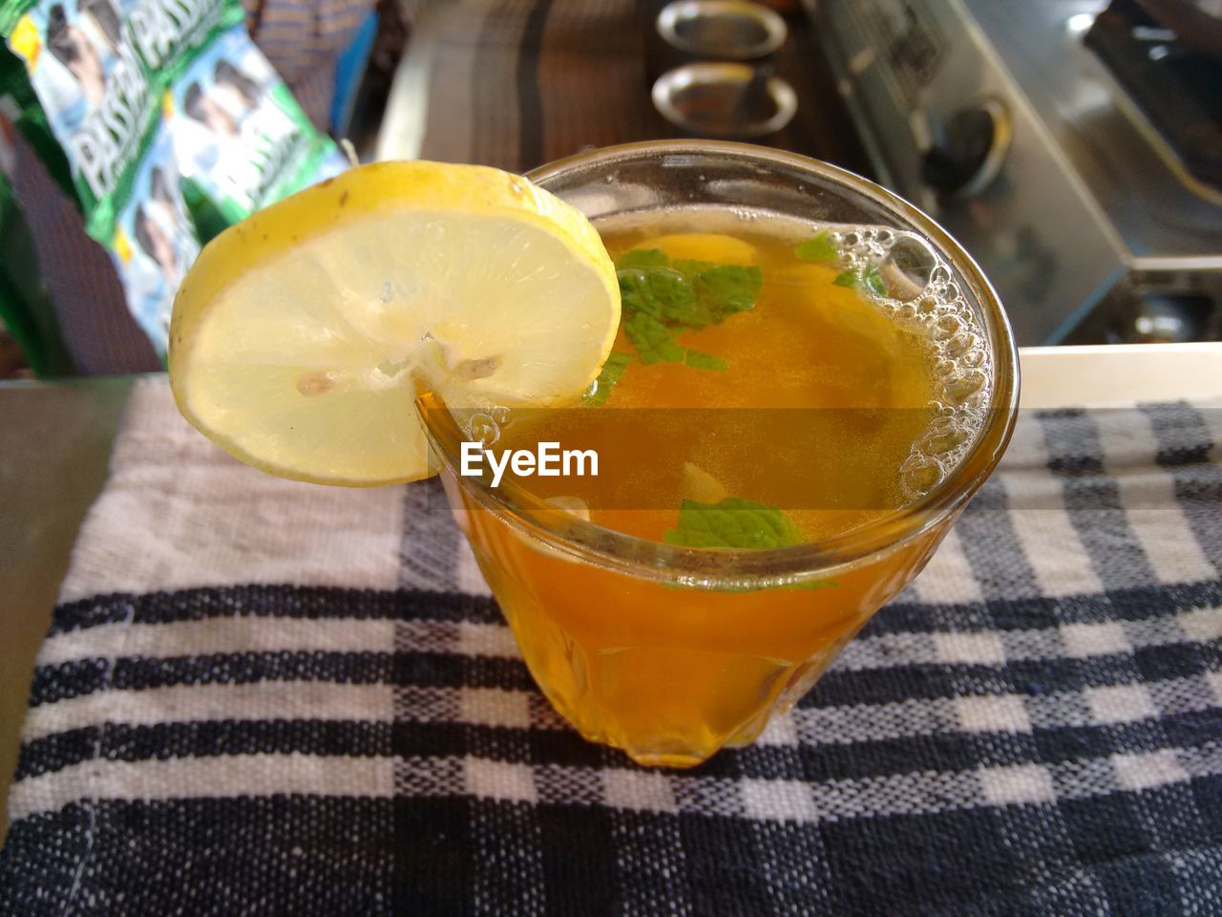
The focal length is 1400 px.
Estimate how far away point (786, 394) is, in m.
0.202
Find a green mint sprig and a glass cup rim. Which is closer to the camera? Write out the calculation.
Green mint sprig: at (673, 309), depth: about 21.1 cm
Glass cup rim: at (795, 555), depth: about 17.1 cm
Depths: 17.1 < 21.1
Closer to the camera: glass cup rim
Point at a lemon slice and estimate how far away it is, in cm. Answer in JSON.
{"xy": [389, 317], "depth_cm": 18.1}
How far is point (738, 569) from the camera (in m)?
0.171
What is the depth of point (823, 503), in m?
0.188
